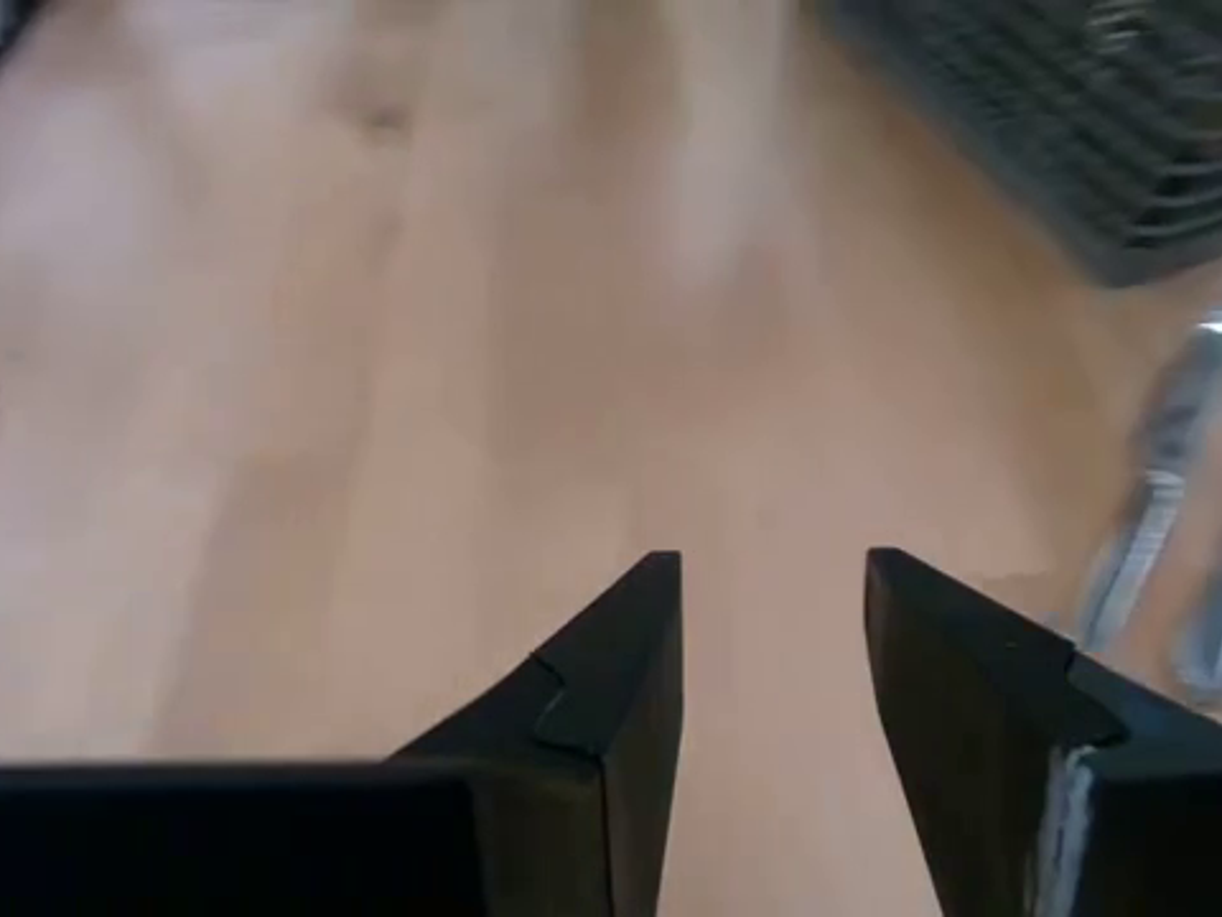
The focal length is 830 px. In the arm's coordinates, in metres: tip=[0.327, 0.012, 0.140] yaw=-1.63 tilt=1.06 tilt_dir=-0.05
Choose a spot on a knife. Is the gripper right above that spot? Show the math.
Knife: at (1220, 645)
Where the gripper would land: (740, 870)
Error right in the image ≈ 0.151 m
Error up in the image ≈ 0.064 m
Image right, in the arm's axes = (cos(yaw), sin(yaw)) = (cos(-1.63), sin(-1.63)) = (-0.059, -0.998)
Image up, in the arm's axes = (-sin(yaw), cos(yaw)) = (0.998, -0.059)
Move = error right × image right + error up × image up = 0.151 × (-0.059, -0.998) + 0.064 × (0.998, -0.059) = (0.055, -0.154) m
Goal = tip + move = (0.327, 0.012) + (0.055, -0.154) = (0.382, -0.142) m
Distance to move = √(0.055² + (-0.154)²) = 0.164 m
Lined up (within 0.02 m)? 0.164 ≥ 0.02, so no
